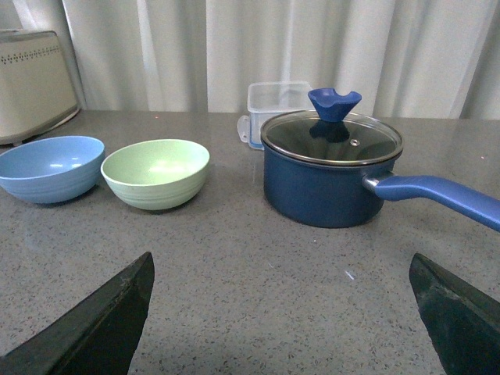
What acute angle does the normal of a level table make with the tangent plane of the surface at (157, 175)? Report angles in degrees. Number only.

52

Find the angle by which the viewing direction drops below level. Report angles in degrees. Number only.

30

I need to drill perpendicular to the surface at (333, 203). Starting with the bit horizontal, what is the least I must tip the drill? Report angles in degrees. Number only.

5

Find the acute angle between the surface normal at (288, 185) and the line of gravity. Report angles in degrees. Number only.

86

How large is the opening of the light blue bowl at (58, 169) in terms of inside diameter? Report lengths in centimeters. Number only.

12.6

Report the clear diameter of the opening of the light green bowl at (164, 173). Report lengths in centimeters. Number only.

12.5

